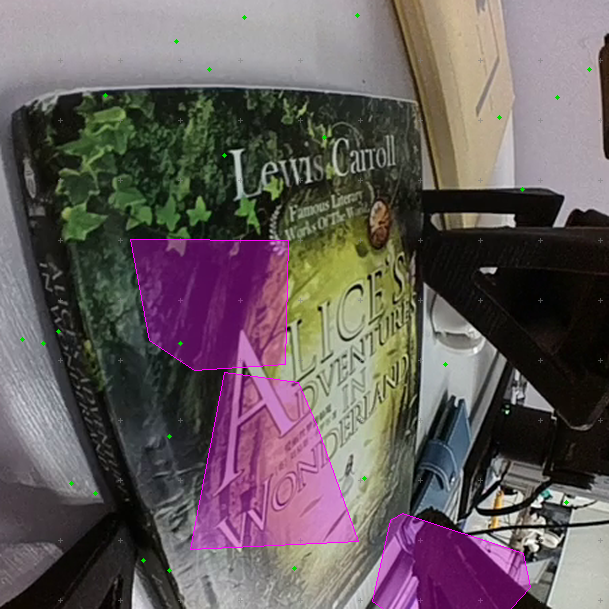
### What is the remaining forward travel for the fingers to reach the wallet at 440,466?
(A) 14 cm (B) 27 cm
A

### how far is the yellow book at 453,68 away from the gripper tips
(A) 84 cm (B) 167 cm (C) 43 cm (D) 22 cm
D

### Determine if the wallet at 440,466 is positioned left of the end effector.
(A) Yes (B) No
B

